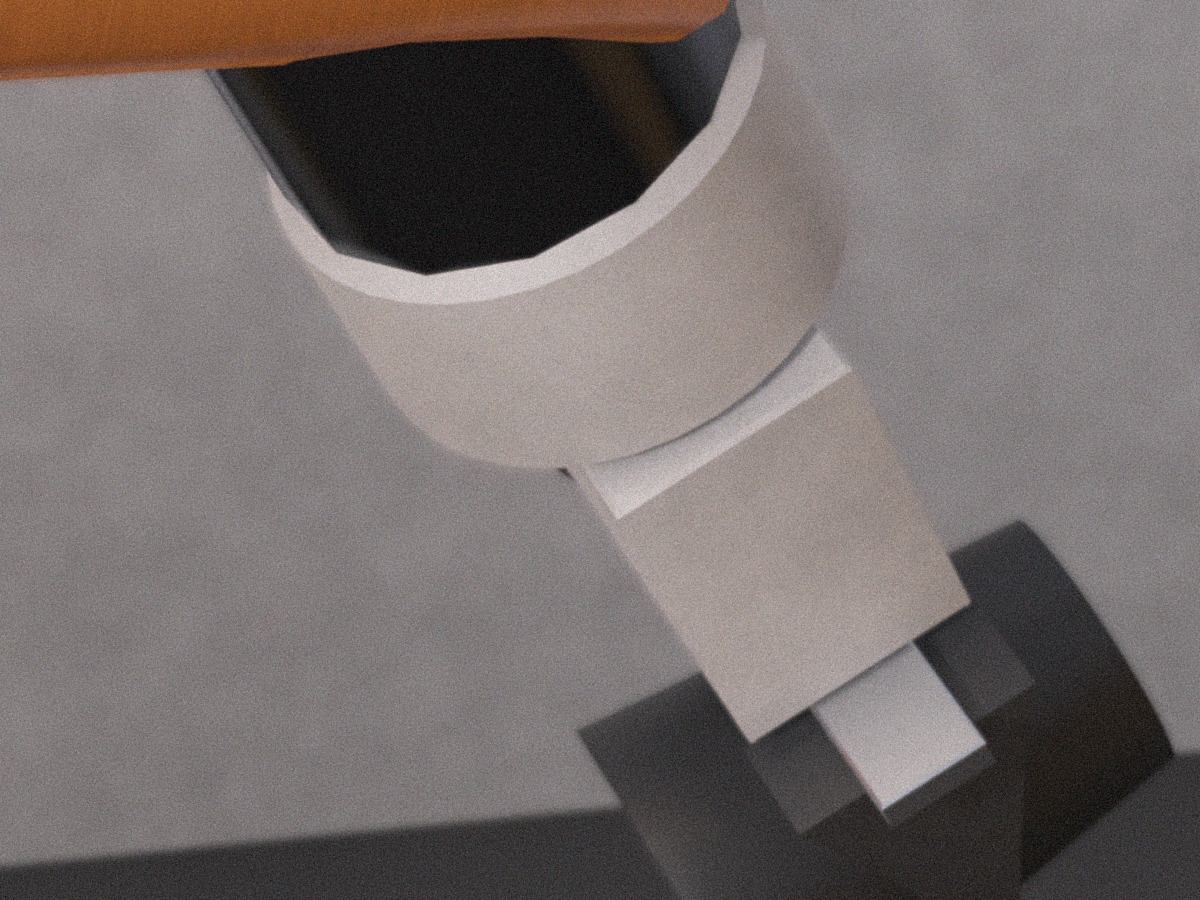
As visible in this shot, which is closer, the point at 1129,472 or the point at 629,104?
the point at 629,104

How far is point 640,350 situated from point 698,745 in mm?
129

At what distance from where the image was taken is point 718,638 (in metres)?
0.61

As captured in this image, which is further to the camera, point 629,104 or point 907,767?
point 907,767

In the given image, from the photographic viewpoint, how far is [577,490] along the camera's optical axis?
3314 mm

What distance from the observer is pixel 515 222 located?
550 millimetres

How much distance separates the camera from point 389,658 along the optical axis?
3321 millimetres

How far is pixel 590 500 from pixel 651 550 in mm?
61

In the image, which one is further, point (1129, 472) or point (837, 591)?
point (1129, 472)

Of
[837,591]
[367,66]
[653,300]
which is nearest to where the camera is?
[367,66]

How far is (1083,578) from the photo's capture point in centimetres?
346.0

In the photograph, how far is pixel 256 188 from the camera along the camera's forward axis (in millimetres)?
3162

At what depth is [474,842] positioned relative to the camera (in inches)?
131.86

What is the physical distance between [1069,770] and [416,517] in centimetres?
261.0

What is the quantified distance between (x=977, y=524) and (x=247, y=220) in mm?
648

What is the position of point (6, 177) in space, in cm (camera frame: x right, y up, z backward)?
(-42.4, 19.5, -310.8)

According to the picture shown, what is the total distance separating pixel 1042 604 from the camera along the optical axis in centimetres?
68.6

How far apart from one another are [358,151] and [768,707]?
0.12 metres

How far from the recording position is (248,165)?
3.15m

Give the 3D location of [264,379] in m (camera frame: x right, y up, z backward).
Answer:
(-0.248, 0.052, -3.215)

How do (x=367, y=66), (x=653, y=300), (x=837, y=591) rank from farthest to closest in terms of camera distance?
(x=837, y=591) > (x=653, y=300) > (x=367, y=66)

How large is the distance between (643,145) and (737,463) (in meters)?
0.06

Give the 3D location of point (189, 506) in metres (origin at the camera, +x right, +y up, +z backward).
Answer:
(-0.305, -0.042, -3.233)
